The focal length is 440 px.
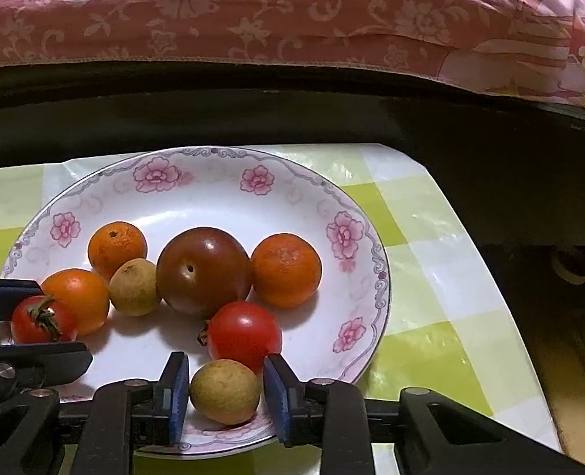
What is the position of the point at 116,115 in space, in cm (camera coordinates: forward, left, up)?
(27.5, 12.0, 8.7)

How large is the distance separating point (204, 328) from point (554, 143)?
1.136 ft

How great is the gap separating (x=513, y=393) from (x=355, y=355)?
0.305 ft

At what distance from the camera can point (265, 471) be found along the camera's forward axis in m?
0.15

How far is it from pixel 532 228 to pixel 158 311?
38.0 centimetres

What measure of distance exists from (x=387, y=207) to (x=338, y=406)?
19.4cm

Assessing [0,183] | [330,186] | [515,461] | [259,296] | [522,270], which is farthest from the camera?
[522,270]

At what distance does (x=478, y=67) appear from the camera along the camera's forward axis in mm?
291

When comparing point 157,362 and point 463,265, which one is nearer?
point 157,362

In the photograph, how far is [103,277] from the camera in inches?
7.74

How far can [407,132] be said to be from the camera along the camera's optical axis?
31.8cm

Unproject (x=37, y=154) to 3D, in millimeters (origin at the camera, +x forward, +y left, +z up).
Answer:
(279, 187, 64)

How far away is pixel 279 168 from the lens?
24.5 cm

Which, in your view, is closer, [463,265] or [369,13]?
[463,265]

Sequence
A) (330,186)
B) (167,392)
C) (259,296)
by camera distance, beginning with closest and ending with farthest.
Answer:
(167,392)
(259,296)
(330,186)

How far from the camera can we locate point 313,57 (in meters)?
0.28

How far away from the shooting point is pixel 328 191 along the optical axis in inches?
9.11

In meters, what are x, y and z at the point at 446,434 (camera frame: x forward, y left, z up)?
(0.079, -0.033, -0.039)

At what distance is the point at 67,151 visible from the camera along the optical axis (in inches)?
11.10

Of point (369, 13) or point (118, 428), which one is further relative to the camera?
point (369, 13)

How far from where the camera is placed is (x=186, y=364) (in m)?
0.13

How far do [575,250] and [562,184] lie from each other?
1.330 ft

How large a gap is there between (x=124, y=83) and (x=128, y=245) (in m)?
0.14
